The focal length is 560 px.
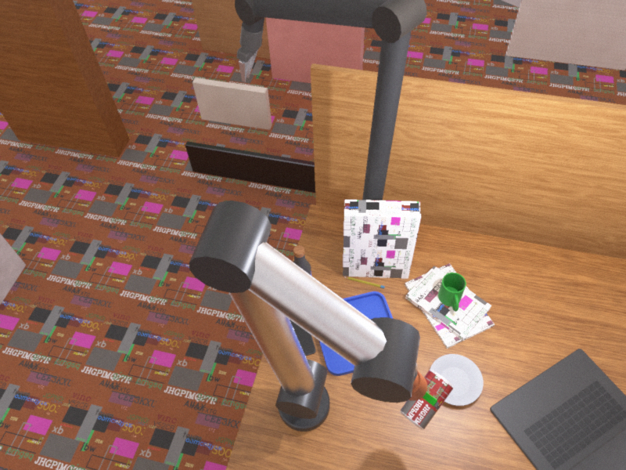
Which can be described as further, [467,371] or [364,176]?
[364,176]

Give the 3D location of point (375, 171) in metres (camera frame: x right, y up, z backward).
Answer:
(0.168, 0.172, -1.513)

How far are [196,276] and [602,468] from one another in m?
1.078

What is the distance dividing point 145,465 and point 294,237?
1.226 meters

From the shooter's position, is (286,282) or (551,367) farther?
(551,367)

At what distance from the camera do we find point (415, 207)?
1519 mm

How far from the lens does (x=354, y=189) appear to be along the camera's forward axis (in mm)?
1984

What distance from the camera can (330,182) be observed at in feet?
6.504

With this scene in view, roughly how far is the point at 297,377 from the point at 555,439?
70.9 cm

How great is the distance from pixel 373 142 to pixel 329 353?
612 mm

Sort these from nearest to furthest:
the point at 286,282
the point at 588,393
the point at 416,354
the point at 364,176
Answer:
the point at 286,282 < the point at 416,354 < the point at 588,393 < the point at 364,176

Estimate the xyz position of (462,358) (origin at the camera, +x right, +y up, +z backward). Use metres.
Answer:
(0.419, -0.346, -1.575)

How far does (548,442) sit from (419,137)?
917 mm

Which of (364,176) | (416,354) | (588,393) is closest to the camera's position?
(416,354)

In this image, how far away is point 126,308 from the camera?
8.601 feet

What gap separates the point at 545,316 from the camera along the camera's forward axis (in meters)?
1.663

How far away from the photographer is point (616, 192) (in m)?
1.695

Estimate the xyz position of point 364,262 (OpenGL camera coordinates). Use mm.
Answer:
(155, -84, -1695)

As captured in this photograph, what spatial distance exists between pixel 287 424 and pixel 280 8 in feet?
3.494

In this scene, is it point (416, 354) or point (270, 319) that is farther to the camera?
point (270, 319)

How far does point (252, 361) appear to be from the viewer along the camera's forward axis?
2.448 metres

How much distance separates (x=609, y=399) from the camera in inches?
59.06

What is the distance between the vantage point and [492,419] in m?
1.491
